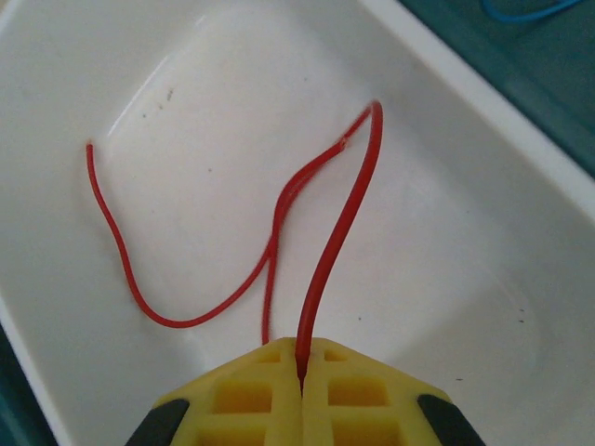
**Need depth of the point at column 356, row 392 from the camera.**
7.2 cm

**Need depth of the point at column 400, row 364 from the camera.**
14.0 cm

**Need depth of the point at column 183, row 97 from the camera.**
17.7 cm

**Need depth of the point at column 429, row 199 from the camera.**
13.7 cm

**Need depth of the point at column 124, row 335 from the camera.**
15.4 cm

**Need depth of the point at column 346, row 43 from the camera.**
13.1 cm

